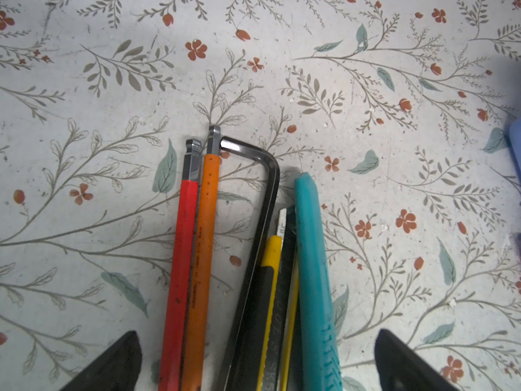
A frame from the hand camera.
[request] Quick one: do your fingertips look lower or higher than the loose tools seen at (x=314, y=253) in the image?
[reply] The fingertips are lower in the image.
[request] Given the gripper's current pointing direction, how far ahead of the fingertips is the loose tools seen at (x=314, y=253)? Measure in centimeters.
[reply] About 5.4 cm along the axis.
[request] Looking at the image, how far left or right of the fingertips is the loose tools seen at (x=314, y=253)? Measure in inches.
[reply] Close to 1.4 in right.
